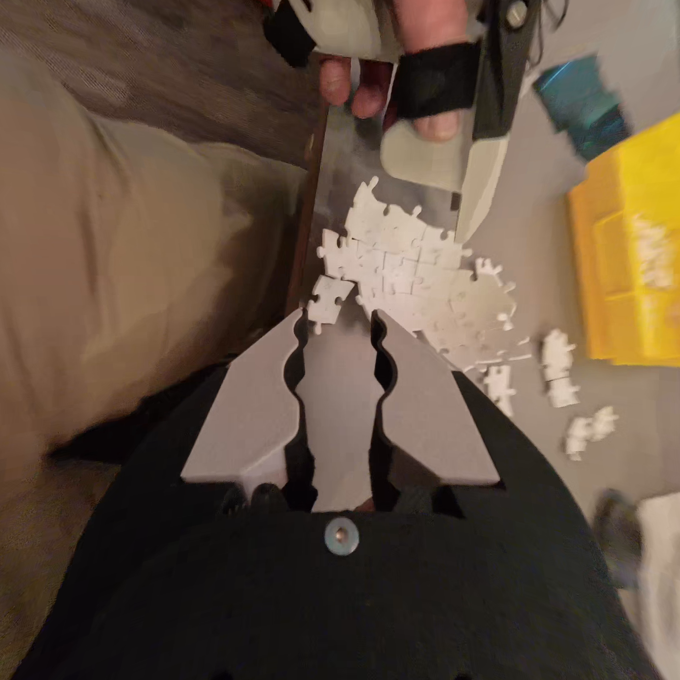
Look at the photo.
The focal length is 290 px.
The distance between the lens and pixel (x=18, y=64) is 15.2 centimeters.
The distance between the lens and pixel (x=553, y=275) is 28.9 centimeters.
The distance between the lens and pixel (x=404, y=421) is 7.6 centimeters.
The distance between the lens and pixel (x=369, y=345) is 18.7 centimeters.
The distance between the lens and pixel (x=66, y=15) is 72.8 centimeters.
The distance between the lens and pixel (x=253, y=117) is 90.9 centimeters.
